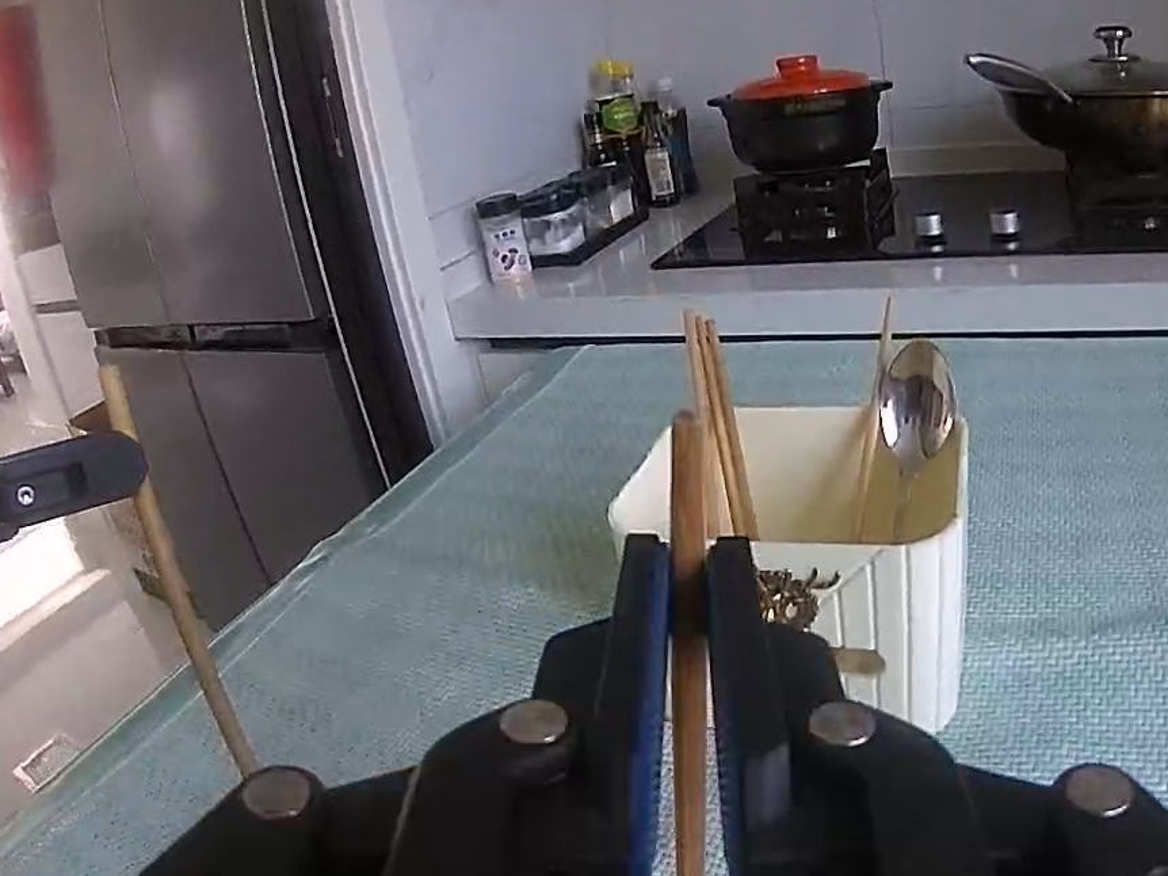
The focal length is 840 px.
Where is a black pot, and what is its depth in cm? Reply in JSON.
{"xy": [781, 134], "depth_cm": 105.2}
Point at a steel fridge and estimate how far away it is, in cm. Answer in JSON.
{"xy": [224, 270], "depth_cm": 112.8}
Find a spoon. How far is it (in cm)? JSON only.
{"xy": [916, 404], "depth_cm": 41.3}
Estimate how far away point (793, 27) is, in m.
1.315
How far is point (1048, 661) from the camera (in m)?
0.393
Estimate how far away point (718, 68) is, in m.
1.387
